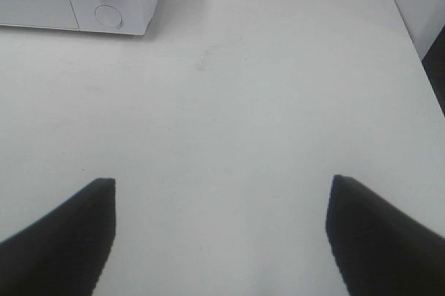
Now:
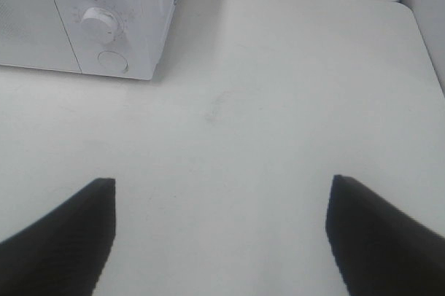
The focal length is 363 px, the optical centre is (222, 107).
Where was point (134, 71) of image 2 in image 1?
[128, 26]
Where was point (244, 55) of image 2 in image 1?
[230, 17]
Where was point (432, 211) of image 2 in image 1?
[403, 135]
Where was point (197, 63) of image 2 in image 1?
[186, 23]
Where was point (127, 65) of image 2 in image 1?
[121, 19]
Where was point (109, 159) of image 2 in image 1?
[107, 101]
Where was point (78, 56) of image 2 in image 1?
[76, 12]
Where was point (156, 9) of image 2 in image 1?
out of view
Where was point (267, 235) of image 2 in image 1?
[253, 157]
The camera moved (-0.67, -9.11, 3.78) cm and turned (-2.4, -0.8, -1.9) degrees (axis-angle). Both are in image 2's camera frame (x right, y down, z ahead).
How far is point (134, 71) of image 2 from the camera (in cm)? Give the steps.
In image 1: (128, 26)
Lens distortion: small
With the camera's turn undone = (128, 26) rotated by (2.4, 0.8, 1.9) degrees = (135, 7)
Parallax in y = 7 − 71 = -64 px
Pixels from centre = 7 − 107 = -100 px
Depth = (focal length × move down − pixels from centre × move ahead) ÷ parallax = (363 × (-9.11) − (-100) × 3.78) ÷ (-64) = (-3306.93 − (-378)) ÷ (-64) = -2928.93 ÷ (-64) = 45.8 cm
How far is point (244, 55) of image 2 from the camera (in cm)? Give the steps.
In image 1: (230, 17)
Lens distortion: small
With the camera's turn undone = (230, 17) rotated by (2.4, 0.8, 1.9) degrees = (238, 1)
Parallax in y = 1 − 55 = -54 px
Pixels from centre = 1 − 107 = -106 px
Depth = (focal length × move down − pixels from centre × move ahead) ÷ parallax = (363 × (-9.11) − (-106) × 3.78) ÷ (-54) = (-3306.93 − (-400.68)) ÷ (-54) = -2906.25 ÷ (-54) = 53.8 cm
